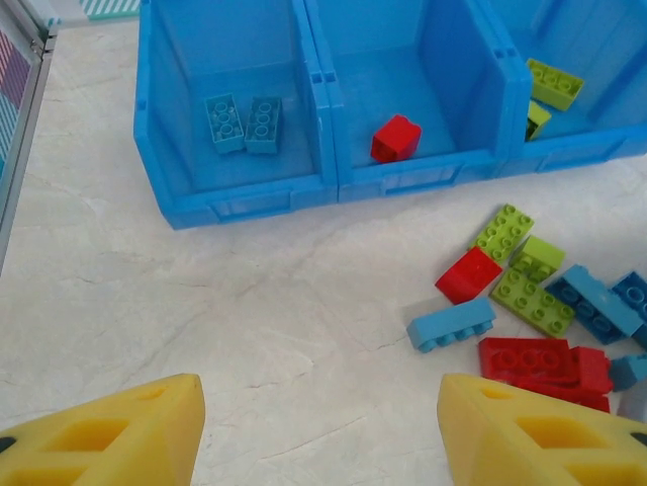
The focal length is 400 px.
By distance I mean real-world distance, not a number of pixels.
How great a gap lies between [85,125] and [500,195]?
46.3 centimetres

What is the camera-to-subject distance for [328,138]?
0.317 m

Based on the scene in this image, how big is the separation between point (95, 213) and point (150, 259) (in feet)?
0.277

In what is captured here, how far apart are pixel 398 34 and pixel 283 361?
398 mm

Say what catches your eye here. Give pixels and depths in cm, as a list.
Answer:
- tray [252, 203]: 34.6 cm

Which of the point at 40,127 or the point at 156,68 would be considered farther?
the point at 40,127

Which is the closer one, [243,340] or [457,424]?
[457,424]

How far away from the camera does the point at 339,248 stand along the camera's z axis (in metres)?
0.375

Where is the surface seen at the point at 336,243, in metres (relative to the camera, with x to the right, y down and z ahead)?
(0.017, -0.001, 0.377)

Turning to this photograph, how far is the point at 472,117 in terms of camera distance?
0.373 metres

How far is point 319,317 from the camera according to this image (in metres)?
0.347

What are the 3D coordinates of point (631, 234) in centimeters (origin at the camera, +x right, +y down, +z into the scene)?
(29.7, -0.9, 37.2)

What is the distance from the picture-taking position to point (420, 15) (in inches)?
17.81

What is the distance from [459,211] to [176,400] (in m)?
0.359

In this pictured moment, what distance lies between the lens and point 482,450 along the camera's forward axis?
0.070 m

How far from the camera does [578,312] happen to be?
1.081 ft

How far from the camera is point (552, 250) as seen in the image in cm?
33.4

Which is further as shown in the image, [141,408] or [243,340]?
[243,340]
